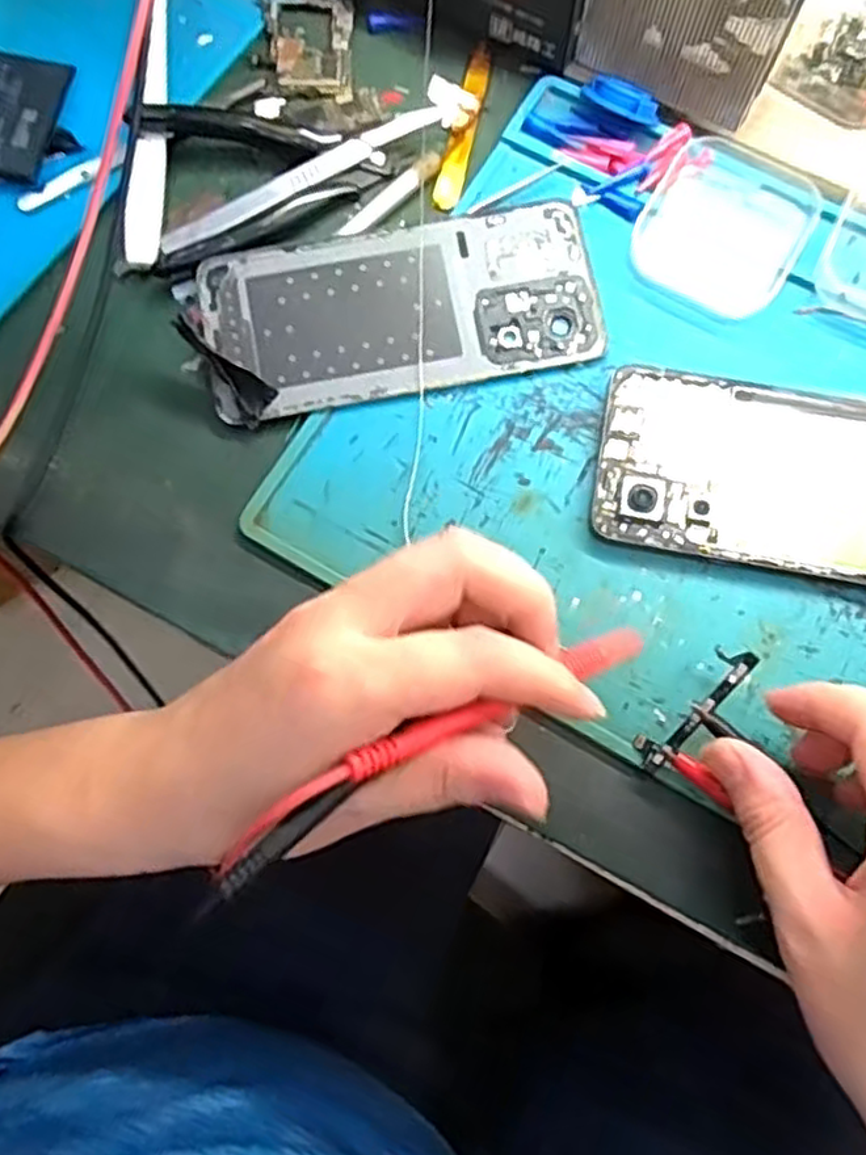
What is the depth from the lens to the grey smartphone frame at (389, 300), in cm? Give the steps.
Edge pixels: (193, 345), (591, 271)
True size parallel to the image plane ≈ 16.3 cm
Size in the image = √((591 - 193)² + (345 - 271)²) = 405 px
Focal length ≈ 830 px
Depth = focal length × true size / size in the image = 830 × 16.3 / 405 = 33.4 cm
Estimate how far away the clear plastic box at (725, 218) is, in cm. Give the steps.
Edge pixels: (766, 162), (694, 305)
True size parallel to the image plane ≈ 6.5 cm
Size in the image = √((766 - 694)² + (305 - 162)²) = 160 px
Depth = focal length × true size / size in the image = 830 × 6.5 / 160 = 33.7 cm
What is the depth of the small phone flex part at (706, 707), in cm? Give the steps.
Edge pixels: (754, 653), (642, 769)
True size parallel to the image plane ≈ 5.5 cm
Size in the image = √((754 - 642)² + (769 - 653)²) = 161 px
Depth = focal length × true size / size in the image = 830 × 5.5 / 161 = 28.4 cm
